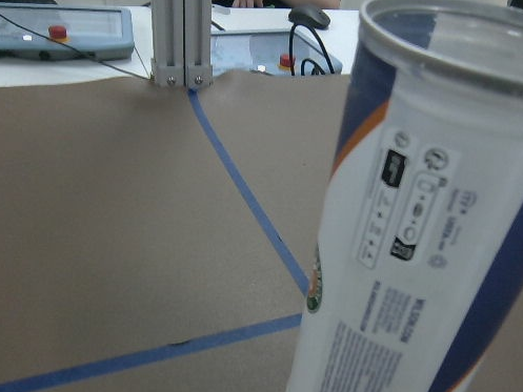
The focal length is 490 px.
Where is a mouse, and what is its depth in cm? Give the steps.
Pixel: (308, 16)
Edges: (290, 11), (329, 20)
Span in the image = √((329 - 290)² + (20 - 11)²) = 40 px
Real span ≈ 9.9 cm
Depth = focal length × real span / span in the image = 490 × 9.9 / 40 = 121.3 cm
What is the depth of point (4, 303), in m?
0.308
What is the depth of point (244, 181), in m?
0.450
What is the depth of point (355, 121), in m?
0.136
